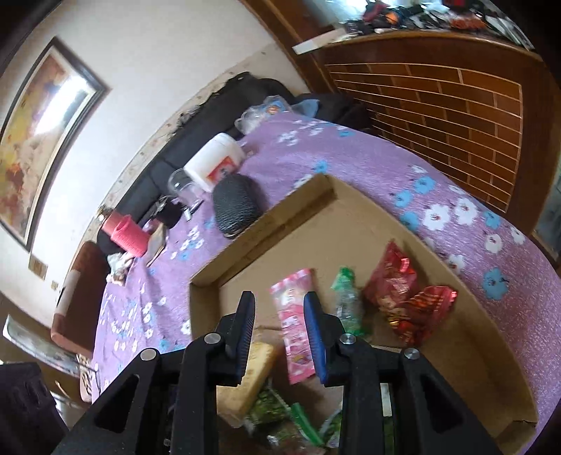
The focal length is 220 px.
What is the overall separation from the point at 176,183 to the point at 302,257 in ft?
1.28

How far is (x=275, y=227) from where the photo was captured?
0.24 m

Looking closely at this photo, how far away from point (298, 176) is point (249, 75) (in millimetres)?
1377

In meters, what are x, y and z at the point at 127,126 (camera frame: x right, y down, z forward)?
(-1.104, -0.847, 1.129)

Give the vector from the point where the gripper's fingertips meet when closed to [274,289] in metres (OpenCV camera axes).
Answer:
(-0.004, 0.009, 0.070)

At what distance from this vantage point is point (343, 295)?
16.0 centimetres

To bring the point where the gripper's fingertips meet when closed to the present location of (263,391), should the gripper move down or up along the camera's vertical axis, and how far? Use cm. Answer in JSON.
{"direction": "down", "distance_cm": 7.5}

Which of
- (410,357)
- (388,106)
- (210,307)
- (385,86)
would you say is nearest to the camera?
(410,357)

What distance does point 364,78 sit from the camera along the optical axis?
2.219ft

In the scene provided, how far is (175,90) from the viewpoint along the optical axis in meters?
1.13

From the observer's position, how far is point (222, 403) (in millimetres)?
128

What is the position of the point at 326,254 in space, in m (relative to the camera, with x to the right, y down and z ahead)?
(0.048, 0.012, 0.205)

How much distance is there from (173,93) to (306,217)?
157.1cm

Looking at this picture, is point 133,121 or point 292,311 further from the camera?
point 133,121

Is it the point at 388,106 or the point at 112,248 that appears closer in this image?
the point at 388,106

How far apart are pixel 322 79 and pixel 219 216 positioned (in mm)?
1293

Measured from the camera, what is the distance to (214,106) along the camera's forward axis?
1160 mm

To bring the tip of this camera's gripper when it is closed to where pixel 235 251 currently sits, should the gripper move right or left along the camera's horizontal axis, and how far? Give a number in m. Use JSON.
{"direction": "left", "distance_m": 0.048}

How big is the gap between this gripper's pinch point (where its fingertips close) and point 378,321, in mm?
80

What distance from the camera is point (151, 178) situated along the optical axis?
1.25 metres

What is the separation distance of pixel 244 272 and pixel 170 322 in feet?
0.49

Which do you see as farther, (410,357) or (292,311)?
(292,311)

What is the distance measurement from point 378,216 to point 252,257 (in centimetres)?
14.7

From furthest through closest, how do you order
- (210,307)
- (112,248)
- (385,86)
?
(112,248)
(385,86)
(210,307)

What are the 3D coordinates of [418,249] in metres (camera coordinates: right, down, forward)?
(0.098, 0.005, 0.126)

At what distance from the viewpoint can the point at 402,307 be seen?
0.366 feet

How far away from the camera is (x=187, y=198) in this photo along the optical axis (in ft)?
1.54
